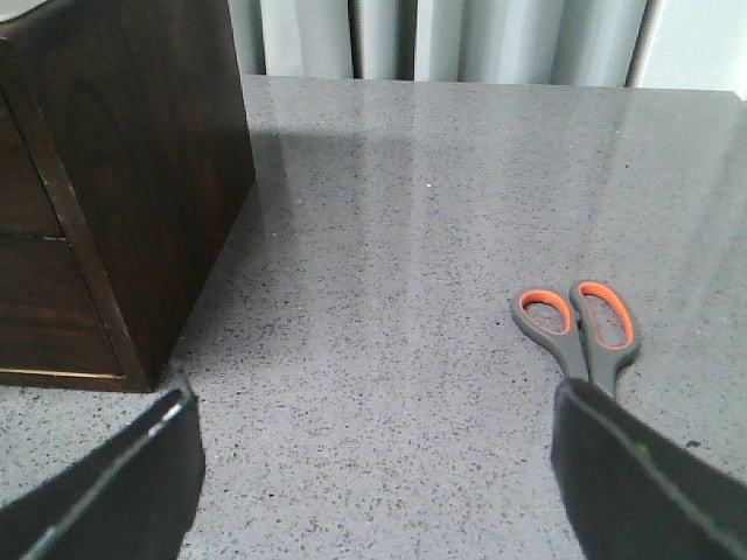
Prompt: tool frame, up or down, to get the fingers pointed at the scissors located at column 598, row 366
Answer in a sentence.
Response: Go down.

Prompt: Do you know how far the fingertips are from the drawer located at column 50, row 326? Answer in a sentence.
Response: I'd put it at 26 centimetres.

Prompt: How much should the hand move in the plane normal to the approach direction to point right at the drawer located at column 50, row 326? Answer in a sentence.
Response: Move 17 centimetres to the left and 7 centimetres down.

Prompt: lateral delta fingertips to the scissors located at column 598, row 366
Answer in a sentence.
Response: I'd say 13 centimetres to the right.

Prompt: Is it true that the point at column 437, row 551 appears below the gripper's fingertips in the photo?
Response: Yes.

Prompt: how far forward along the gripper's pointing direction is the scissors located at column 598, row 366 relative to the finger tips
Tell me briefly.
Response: Estimated 20 centimetres.

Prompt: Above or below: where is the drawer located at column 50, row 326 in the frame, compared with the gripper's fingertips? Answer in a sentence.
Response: In the frame, the drawer located at column 50, row 326 is above the gripper's fingertips.

